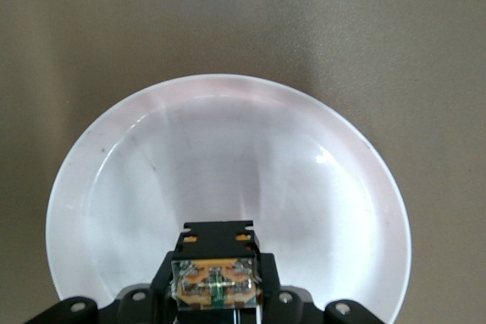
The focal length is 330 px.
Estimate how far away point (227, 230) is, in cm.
15.3
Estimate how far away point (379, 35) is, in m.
0.154
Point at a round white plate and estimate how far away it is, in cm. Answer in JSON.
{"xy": [207, 147], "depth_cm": 16.6}
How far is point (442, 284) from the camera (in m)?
0.178
